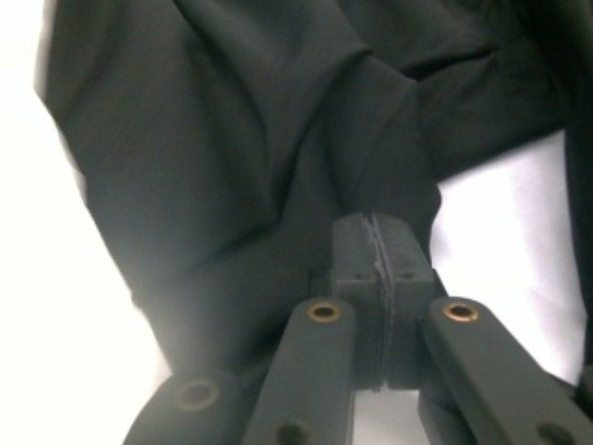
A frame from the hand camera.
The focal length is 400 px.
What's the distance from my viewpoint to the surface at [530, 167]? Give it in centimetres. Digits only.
9.8
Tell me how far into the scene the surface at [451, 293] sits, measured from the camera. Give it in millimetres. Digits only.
112
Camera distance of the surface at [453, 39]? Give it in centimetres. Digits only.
12.7
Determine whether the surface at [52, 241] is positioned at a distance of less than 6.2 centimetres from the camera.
No.
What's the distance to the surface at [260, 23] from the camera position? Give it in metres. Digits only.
0.177
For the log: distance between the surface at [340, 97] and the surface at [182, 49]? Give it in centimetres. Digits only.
7.9
